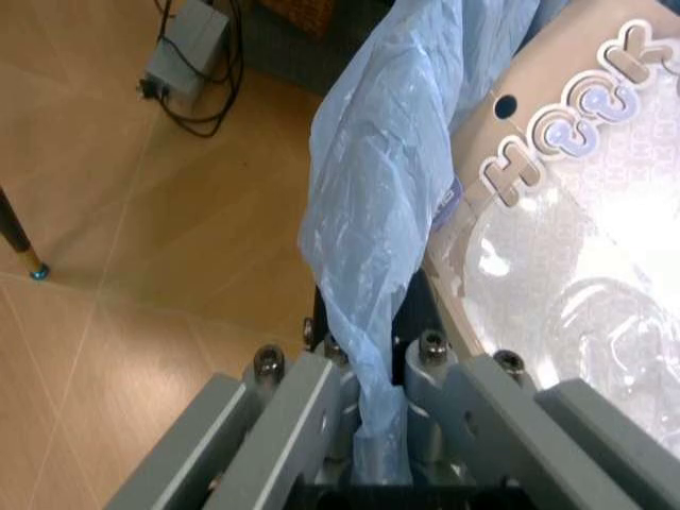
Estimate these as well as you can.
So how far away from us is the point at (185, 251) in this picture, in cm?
approximately 87.2cm
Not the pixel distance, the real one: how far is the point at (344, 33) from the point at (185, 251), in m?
approximately 0.655m
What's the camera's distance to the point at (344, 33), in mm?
approximately 1031mm
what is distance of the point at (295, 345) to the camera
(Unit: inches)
approximately 33.8in
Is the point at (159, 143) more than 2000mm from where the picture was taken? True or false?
false
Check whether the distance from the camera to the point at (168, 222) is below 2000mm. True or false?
true
